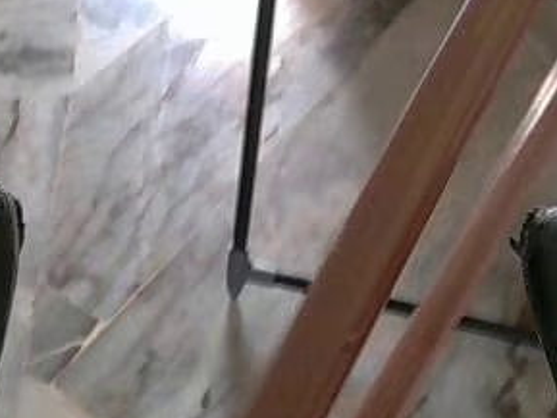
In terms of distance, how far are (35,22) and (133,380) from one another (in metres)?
0.646

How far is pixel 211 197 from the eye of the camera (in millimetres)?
1012

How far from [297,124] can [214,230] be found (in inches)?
8.31

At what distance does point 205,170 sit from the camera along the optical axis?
103.9 centimetres

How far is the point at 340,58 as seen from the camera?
1178 millimetres

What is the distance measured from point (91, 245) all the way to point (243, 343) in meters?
0.229

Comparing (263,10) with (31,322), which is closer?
(263,10)

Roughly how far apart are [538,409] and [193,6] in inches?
30.29

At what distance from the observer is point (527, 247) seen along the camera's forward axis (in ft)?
0.350

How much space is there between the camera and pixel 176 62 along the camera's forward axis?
116.6 centimetres

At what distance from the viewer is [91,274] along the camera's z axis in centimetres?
93.2

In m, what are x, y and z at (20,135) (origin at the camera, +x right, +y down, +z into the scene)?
(-0.360, -0.101, 1.065)

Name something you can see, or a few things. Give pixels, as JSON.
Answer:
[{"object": "pink hanger", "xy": [421, 253]}]

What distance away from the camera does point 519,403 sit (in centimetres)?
86.8

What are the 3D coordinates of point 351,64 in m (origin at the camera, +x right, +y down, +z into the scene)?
(0.104, -0.211, 1.170)

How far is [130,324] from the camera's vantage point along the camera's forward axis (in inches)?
35.24
